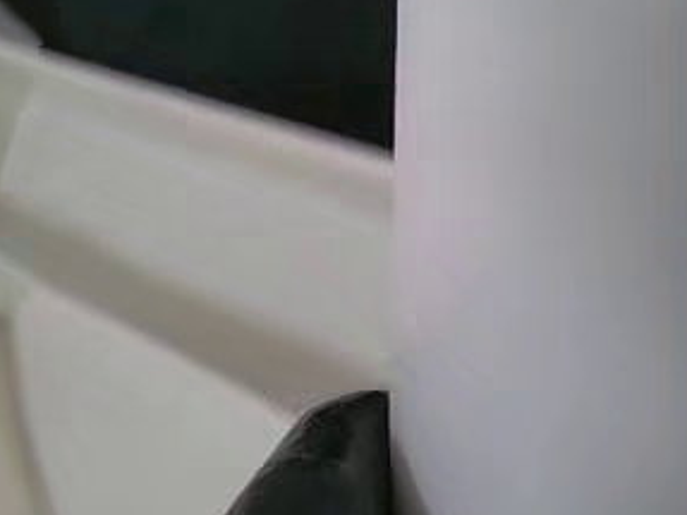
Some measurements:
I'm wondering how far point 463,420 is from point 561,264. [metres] 0.015
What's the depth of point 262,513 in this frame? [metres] 0.072
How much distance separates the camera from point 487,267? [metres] 0.081
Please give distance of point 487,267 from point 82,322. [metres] 0.166
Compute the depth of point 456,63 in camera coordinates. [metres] 0.093
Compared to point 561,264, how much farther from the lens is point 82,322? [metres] 0.153
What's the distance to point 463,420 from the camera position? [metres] 0.076
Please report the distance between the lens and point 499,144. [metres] 0.085
